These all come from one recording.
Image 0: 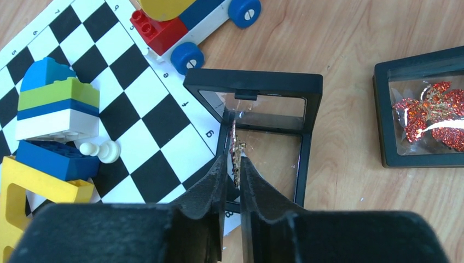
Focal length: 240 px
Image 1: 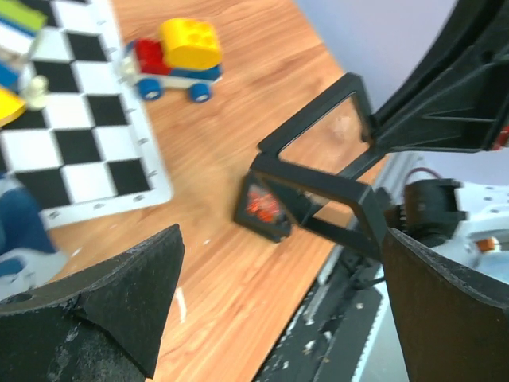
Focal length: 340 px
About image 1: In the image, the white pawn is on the left.
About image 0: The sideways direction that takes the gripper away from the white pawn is right.
